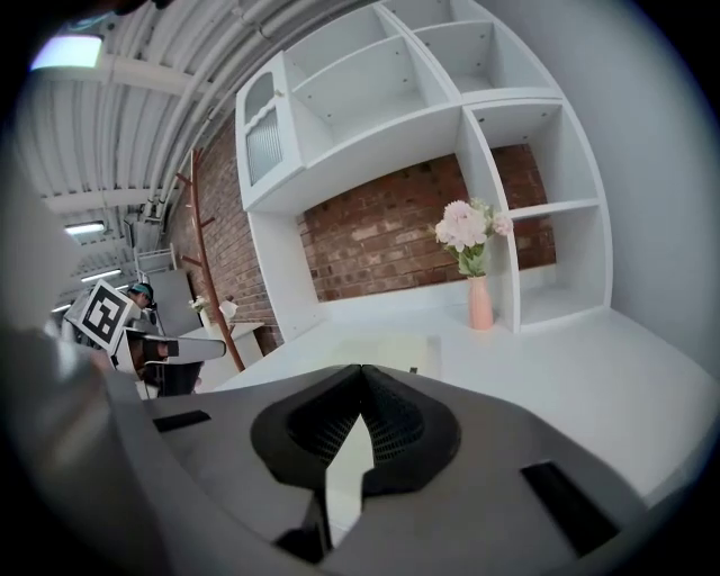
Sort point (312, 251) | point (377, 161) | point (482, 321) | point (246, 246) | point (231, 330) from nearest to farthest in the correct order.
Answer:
1. point (482, 321)
2. point (377, 161)
3. point (231, 330)
4. point (312, 251)
5. point (246, 246)

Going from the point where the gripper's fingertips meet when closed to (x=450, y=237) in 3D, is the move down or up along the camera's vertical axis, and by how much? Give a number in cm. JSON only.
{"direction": "up", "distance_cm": 14.3}

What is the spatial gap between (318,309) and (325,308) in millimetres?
37

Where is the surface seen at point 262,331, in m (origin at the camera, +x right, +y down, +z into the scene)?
(-0.753, 0.368, 1.178)

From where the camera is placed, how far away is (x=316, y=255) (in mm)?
825

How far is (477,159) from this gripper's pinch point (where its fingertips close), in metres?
0.462

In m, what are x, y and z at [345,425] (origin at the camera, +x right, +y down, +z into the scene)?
(-0.009, 0.088, 0.087)

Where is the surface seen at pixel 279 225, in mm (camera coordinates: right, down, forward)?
(-337, -240, 648)

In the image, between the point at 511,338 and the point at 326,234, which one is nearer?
the point at 511,338

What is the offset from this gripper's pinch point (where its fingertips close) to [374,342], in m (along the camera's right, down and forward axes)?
(0.044, 0.114, 0.358)

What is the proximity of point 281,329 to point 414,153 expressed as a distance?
2.424ft

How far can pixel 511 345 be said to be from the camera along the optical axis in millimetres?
269

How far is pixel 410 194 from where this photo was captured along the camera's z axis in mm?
593

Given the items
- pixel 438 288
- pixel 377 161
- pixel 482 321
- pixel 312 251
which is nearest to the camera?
pixel 482 321

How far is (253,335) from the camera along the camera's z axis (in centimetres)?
102.5

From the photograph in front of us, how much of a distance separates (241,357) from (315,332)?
0.713 meters

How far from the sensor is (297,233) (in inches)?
29.26

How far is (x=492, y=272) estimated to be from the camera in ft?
1.355

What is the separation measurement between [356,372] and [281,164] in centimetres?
55.4

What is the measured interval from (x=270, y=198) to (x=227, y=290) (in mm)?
1240

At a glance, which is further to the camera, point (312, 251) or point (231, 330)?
point (312, 251)

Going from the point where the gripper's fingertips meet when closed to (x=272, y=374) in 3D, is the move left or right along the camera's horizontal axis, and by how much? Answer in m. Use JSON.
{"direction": "left", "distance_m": 0.234}

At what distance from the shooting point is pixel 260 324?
3.522 feet

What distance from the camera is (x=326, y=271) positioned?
2.697 feet

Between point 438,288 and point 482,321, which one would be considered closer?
point 482,321

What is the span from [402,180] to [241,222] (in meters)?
1.084

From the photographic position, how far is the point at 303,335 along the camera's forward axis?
2.084 ft
